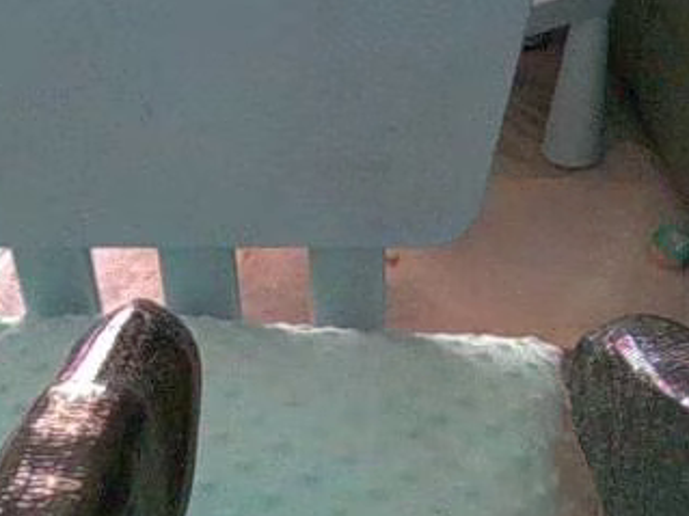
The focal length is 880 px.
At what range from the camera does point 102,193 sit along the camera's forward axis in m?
0.508

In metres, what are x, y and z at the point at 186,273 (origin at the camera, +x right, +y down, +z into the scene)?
(-0.097, 0.010, 0.538)

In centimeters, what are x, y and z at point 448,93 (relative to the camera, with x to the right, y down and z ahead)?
(5.4, -8.6, 47.2)

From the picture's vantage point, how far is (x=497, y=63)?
1.518 ft

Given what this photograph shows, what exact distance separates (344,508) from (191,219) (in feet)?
0.663

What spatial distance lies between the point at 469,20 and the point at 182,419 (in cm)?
39.2

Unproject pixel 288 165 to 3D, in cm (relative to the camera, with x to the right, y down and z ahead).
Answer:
(-3.2, -5.1, 49.8)

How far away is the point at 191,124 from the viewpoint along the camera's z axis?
0.484 m

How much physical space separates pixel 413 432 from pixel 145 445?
1.238 feet

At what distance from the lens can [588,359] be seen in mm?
101

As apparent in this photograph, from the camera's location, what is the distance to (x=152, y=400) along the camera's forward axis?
79 mm

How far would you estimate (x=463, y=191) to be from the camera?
50.4 cm

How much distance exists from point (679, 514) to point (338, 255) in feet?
1.491

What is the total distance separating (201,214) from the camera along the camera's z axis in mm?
516

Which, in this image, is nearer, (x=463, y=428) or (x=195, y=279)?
(x=463, y=428)

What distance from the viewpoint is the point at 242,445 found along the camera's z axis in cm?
42.0

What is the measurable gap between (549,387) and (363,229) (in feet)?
0.453

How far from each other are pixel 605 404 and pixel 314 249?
43.7cm

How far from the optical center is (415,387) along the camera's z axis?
0.466 m

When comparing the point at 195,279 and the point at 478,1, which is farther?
the point at 195,279
